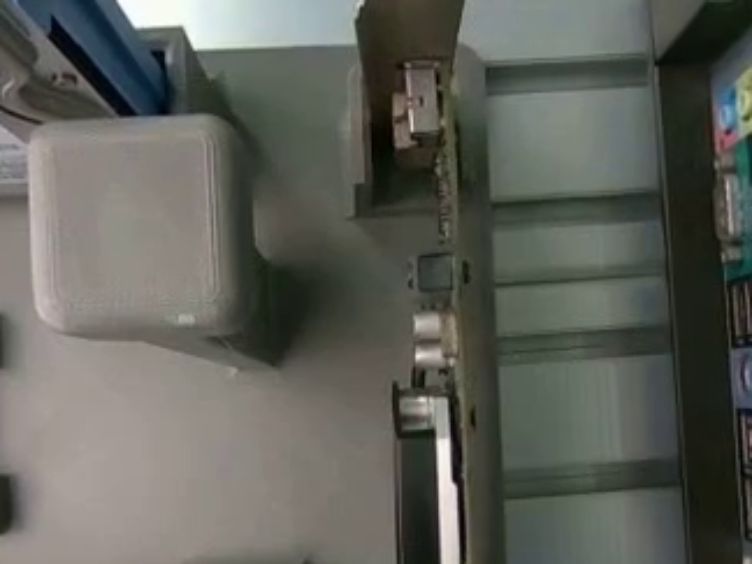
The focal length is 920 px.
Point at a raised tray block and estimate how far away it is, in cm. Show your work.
Location: (147, 230)
Endpoints: (32, 254), (254, 237)
Apparent size = sqrt((254 - 32)**2 + (254 - 237)**2) = 223 px
Physical size ~ 3.0 cm
Depth = focal length * physical size / apparent size = 920 * 3.0 / 223 = 12.4 cm
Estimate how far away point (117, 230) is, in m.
0.12
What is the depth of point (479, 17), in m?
0.27
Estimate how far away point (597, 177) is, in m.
0.27
